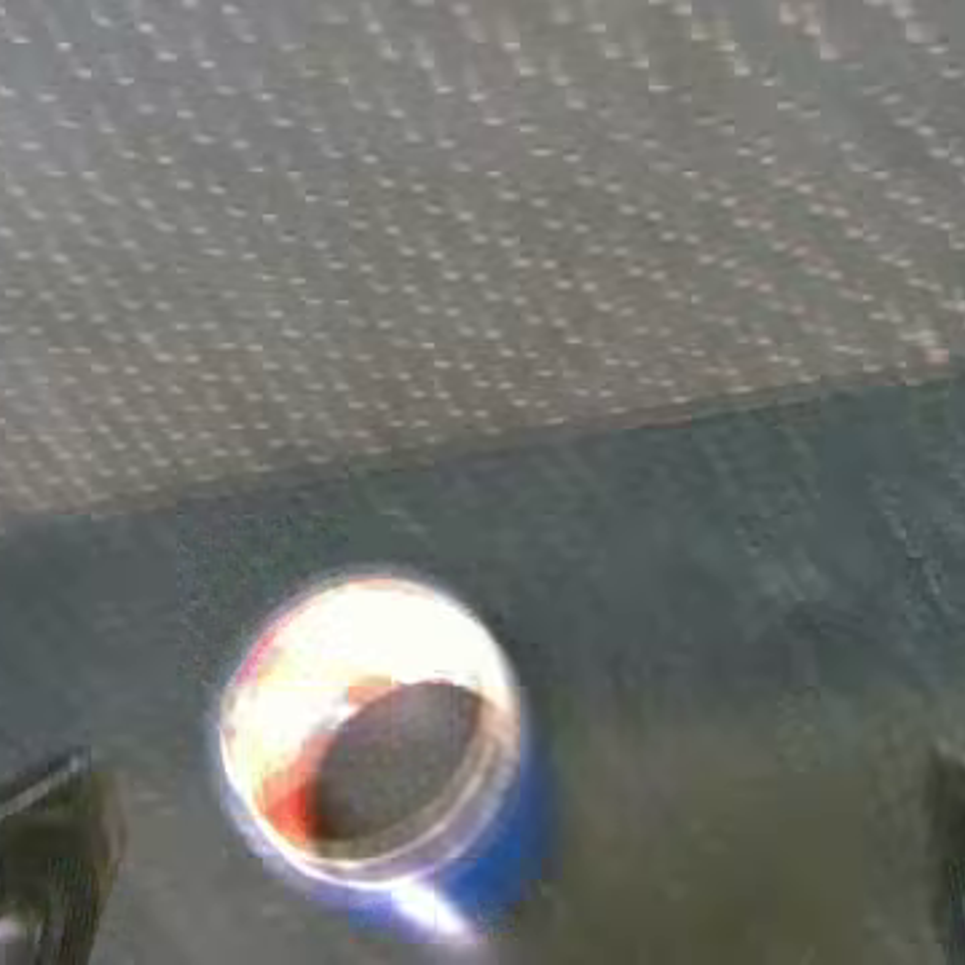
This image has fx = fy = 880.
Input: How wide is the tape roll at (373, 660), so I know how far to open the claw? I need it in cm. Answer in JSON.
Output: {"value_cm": 10.9}
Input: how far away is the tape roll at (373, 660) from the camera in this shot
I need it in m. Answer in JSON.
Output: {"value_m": 0.306}
